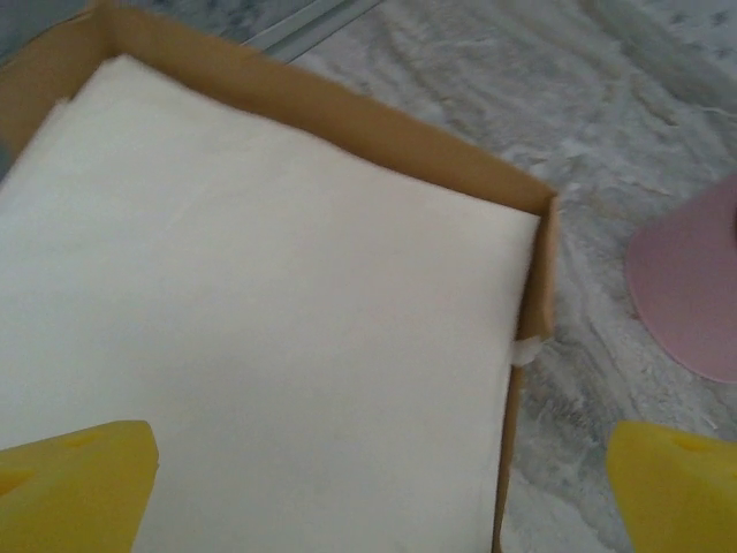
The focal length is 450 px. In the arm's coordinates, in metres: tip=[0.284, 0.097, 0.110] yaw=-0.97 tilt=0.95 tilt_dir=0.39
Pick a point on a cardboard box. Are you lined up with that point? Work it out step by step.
Cardboard box: pixel (52, 68)
Where the gripper would land if lowered vertically: (325, 469)
Offset right in the image ~ -0.113 m
Offset up in the image ~ 0.133 m
Image right, in the arm's axes = (cos(yaw), sin(yaw)) = (cos(-0.97), sin(-0.97)) = (0.565, -0.825)
Image up, in the arm's axes = (-sin(yaw), cos(yaw)) = (0.825, 0.565)
Move = offset right * image right + offset up * image up = -0.113 * (0.565, -0.825) + 0.133 * (0.825, 0.565) = (0.046, 0.168) m
Target = tip + move = (0.284, 0.097) + (0.046, 0.168) = (0.330, 0.265) m
Distance to move = sqrt(0.046**2 + 0.168**2) = 0.174 m
Lined up (within 0.02 m)? 0.174 >= 0.02, so no
